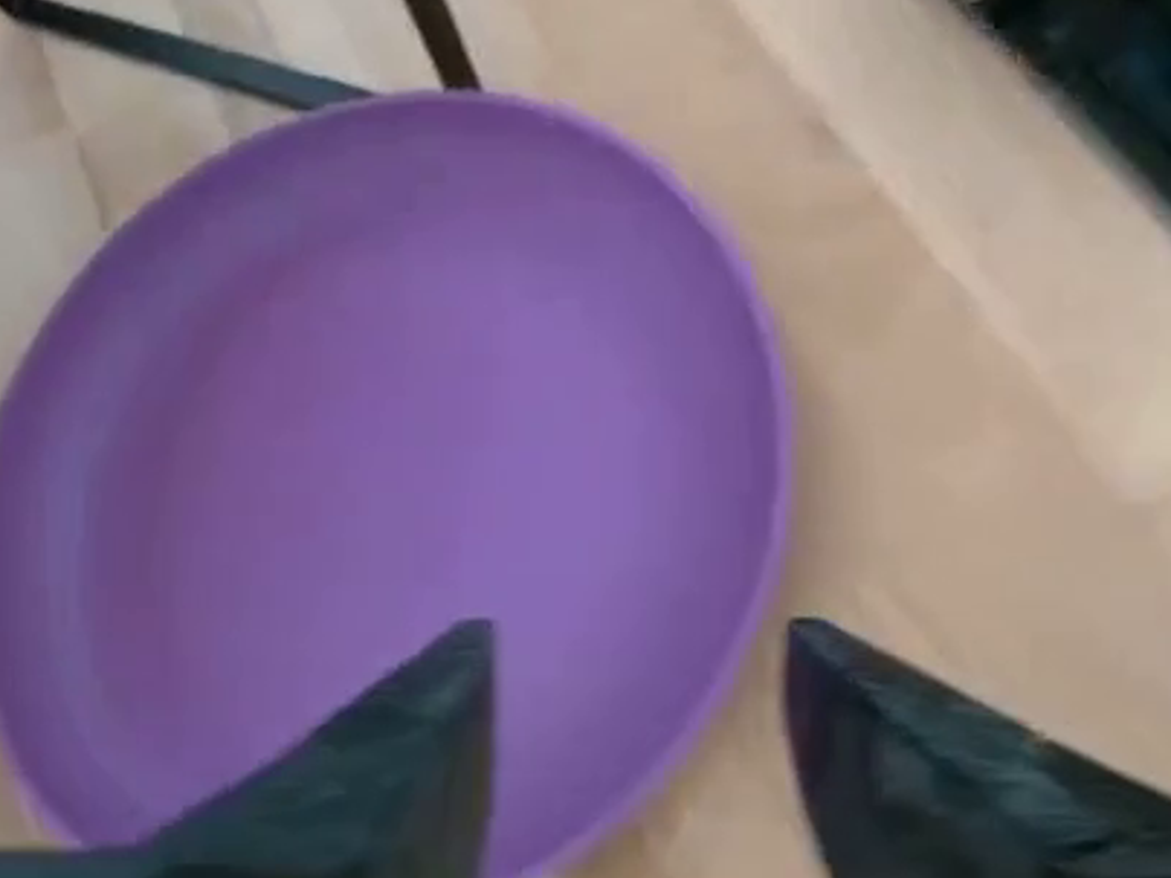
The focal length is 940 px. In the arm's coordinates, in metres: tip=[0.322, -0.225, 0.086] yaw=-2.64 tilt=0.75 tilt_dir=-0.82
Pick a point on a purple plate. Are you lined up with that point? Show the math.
Purple plate: pixel (395, 404)
Spot straight below the gripper: (701, 750)
Error right in the picture ≈ -0.072 m
Error up in the picture ≈ 0.087 m
Picture right, in the arm's axes = (cos(yaw), sin(yaw)) = (cos(-2.64), sin(-2.64)) = (-0.877, -0.481)
Picture up, in the arm's axes = (-sin(yaw), cos(yaw)) = (0.481, -0.877)
Move = error right * picture right + error up * picture up = -0.072 * (-0.877, -0.481) + 0.087 * (0.481, -0.877) = (0.105, -0.042) m
New position = tip + move = (0.322, -0.225) + (0.105, -0.042) = (0.427, -0.267) m
Length of the move = sqrt(0.105^2 + (-0.042)^2) = 0.113 m
Lined up (within 0.02 m)? 0.113 >= 0.02, so no
